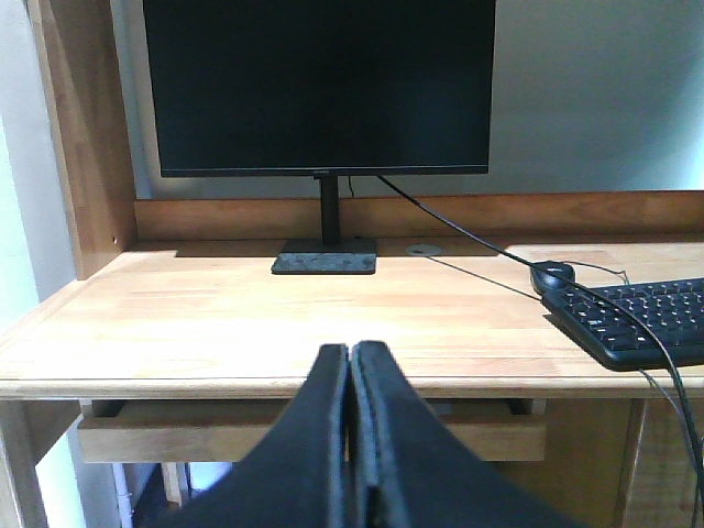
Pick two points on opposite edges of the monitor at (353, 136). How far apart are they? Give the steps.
Physical span ≈ 52.6 cm
Endpoints: (157, 136), (488, 136)
Span in pixels = 488 − 157 = 331 px
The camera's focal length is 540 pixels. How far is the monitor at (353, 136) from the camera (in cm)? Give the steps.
Distance = focal length × physical span ÷ span in pixels = 540 × 52.6 ÷ 331 = 85.8 cm
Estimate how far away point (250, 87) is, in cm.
85.7
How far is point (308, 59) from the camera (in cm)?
84.4
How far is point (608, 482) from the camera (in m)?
0.674
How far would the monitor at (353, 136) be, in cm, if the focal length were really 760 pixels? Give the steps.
Distance = focal length × physical span ÷ span in pixels = 760 × 52.6 ÷ 331 = 120.8 cm
